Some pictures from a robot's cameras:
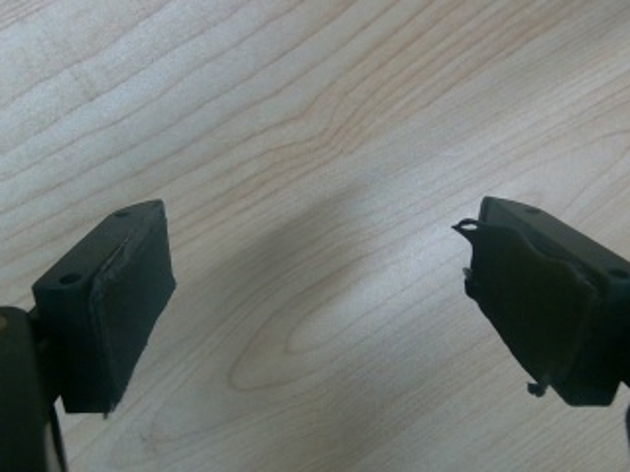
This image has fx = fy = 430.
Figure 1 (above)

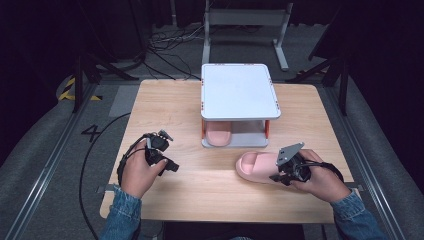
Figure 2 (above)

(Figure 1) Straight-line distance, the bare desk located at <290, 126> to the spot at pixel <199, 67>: 34 mm.
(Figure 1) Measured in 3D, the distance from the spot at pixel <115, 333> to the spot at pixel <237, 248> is 66 mm.
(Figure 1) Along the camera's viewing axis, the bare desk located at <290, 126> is 140 mm out.
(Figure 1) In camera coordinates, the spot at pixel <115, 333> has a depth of 75 mm.
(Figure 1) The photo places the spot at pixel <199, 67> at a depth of 135 mm.
